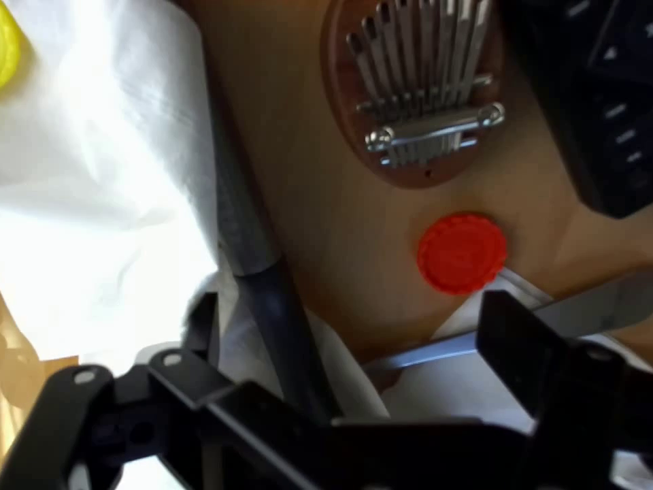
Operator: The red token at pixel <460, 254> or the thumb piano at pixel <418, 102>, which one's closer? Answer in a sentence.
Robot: Looking at the thumb piano at pixel <418, 102> and the red token at pixel <460, 254>, what sits nearer the lens is the thumb piano.
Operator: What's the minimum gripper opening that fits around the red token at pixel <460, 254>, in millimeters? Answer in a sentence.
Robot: The physical width of the red token at pixel <460, 254> comes out to 32 mm.
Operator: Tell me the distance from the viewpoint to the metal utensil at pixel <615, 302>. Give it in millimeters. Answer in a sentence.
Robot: In camera coordinates, the metal utensil at pixel <615, 302> has a depth of 194 mm.
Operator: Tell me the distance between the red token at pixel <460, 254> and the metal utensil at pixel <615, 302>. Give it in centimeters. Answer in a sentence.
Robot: The metal utensil at pixel <615, 302> lies at a distance from the red token at pixel <460, 254> of about 6.7 cm.
